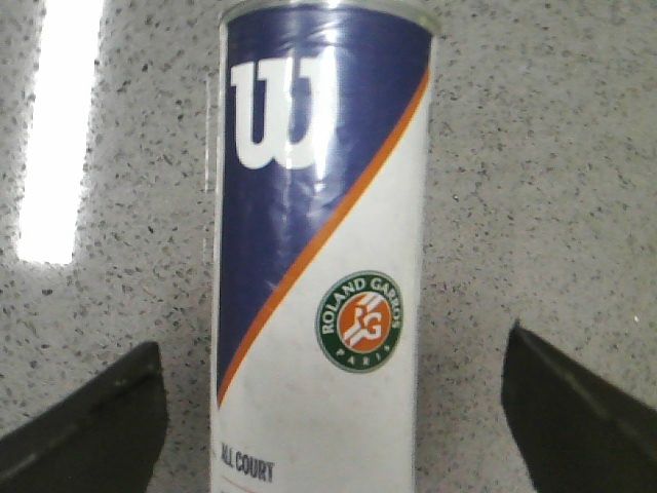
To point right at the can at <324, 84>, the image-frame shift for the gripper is up.
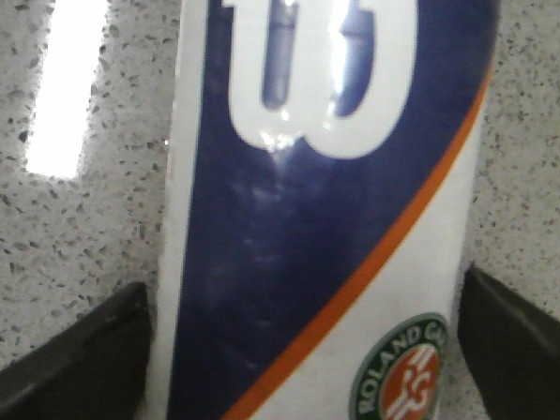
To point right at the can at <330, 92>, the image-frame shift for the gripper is up.
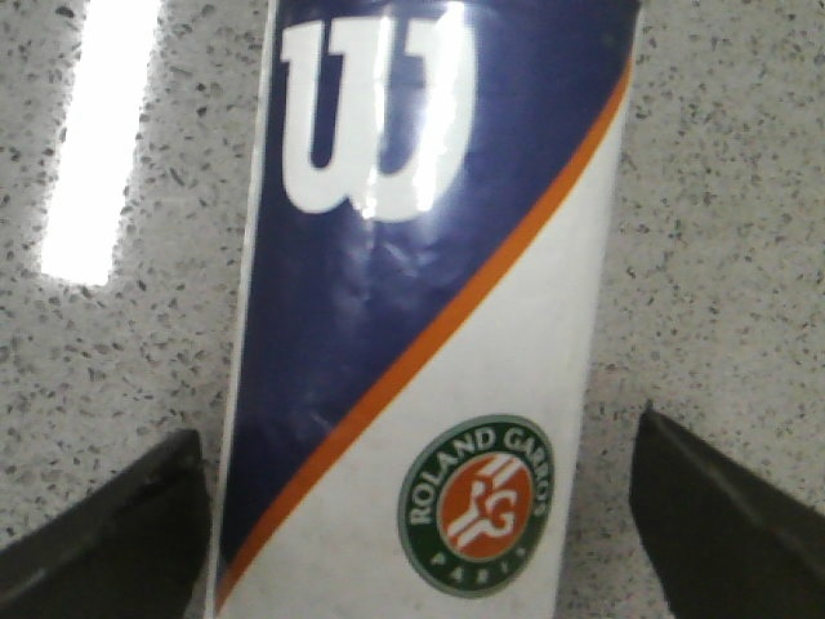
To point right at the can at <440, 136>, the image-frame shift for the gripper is up.
